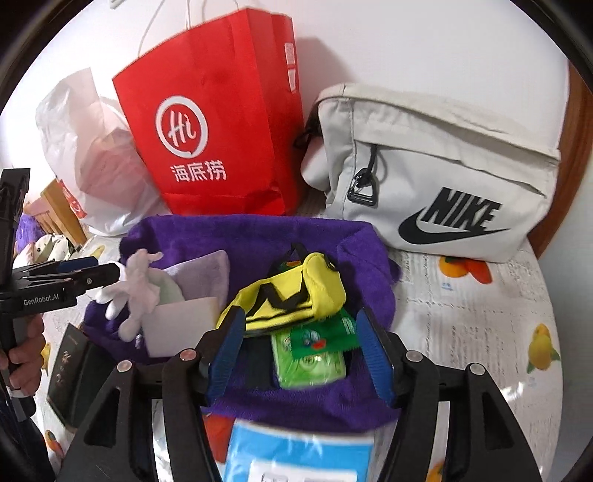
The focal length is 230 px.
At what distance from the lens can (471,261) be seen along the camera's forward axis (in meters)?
0.238

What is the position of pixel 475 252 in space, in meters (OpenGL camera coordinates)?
(0.211, 0.000, -0.218)

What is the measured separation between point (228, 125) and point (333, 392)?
0.270 metres

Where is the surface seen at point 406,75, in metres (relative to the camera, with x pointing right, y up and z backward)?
(0.144, 0.242, -0.217)

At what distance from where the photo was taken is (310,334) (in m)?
0.166

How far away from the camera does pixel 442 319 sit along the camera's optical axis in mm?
199

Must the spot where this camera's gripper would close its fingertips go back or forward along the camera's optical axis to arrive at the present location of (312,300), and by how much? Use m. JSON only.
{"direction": "forward", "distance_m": 0.022}

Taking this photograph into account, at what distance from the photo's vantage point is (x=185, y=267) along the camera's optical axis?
25.6 cm

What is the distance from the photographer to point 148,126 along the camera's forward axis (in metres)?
0.219

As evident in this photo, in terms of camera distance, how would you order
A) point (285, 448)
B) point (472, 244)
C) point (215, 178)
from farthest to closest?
1. point (215, 178)
2. point (472, 244)
3. point (285, 448)

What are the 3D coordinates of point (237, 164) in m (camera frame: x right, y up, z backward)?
(-0.074, 0.101, -0.242)

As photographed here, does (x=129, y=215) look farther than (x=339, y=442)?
Yes

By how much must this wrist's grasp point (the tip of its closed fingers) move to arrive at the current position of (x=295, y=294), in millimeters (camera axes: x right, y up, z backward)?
(-6, 5, -42)

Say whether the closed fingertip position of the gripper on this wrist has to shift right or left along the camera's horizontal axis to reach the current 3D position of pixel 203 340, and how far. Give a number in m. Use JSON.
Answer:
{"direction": "left", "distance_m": 0.041}

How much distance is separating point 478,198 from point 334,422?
0.241m

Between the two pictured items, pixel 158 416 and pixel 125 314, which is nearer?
pixel 158 416

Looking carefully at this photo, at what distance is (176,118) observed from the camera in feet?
0.674

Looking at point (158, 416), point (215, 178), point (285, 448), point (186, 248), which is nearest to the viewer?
point (285, 448)

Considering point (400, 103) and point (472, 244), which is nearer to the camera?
point (400, 103)

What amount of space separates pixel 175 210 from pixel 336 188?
26.7 cm

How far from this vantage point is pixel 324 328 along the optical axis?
169 millimetres

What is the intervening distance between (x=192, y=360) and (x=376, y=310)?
0.152 meters

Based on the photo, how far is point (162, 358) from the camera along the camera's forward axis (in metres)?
0.174

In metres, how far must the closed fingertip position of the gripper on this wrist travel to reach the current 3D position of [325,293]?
0.029

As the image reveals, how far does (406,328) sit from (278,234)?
17.6 cm

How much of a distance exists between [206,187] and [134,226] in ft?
0.478

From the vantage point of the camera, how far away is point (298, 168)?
29.1cm
